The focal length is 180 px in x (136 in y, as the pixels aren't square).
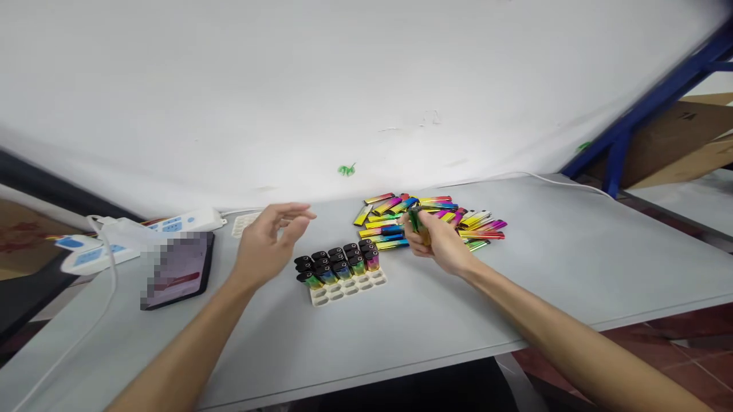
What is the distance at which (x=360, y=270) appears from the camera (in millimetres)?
296

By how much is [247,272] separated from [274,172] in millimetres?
298

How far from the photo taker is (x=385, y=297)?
0.268m

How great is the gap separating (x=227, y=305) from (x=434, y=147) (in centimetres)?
46.5

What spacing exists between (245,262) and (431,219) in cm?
22.0

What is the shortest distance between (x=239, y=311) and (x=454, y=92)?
1.708 feet

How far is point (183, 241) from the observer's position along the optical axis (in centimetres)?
36.3

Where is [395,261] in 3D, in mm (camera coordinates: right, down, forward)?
(44, 129, 323)

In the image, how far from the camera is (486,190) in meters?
0.514

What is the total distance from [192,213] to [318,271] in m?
0.402

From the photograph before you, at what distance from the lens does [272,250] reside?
0.643 feet

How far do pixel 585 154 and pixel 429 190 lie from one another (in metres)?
0.440

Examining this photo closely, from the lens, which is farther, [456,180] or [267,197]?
[456,180]

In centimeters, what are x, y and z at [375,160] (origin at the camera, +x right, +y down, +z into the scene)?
(1.2, -13.4, 40.3)

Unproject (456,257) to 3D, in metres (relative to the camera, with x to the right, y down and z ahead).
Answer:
(0.102, 0.080, 0.217)

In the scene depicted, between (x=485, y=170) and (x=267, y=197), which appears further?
(x=485, y=170)

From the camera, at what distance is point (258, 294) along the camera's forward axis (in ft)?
0.964

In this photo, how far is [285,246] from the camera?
0.654 feet

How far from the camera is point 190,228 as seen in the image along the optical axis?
38.3cm

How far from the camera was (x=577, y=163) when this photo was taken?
51.9 cm
